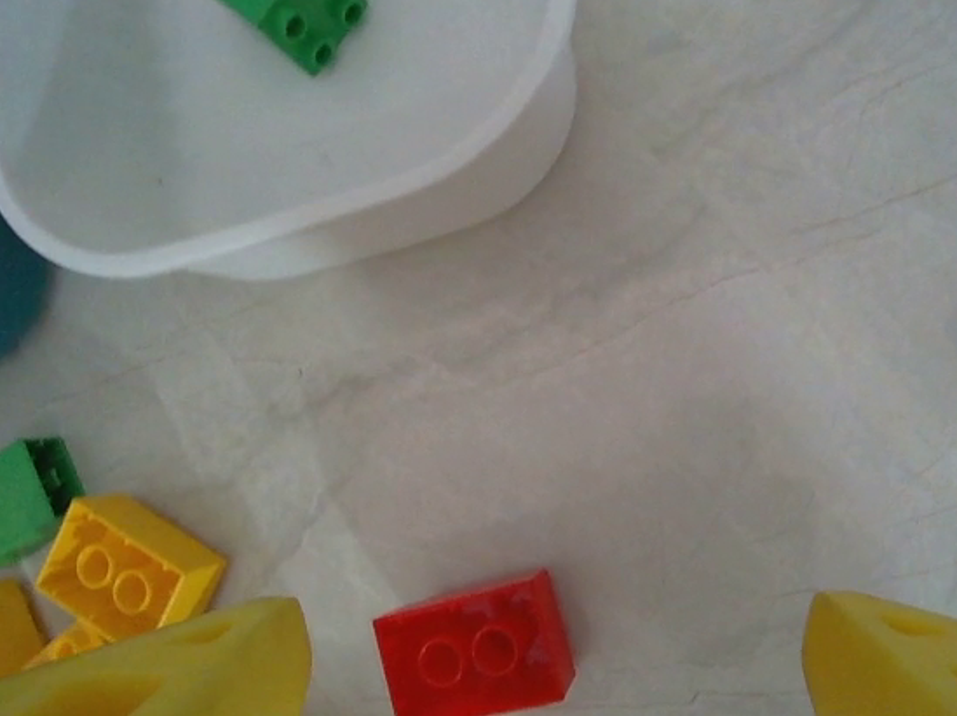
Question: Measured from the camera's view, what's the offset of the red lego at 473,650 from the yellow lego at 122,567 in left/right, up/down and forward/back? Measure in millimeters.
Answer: Right: 112 millimeters, down: 14 millimeters, back: 28 millimeters

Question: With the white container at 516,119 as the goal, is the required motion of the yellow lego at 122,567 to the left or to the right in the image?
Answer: Right

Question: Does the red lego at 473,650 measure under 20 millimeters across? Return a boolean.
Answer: False

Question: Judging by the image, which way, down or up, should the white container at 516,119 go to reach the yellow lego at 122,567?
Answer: Down

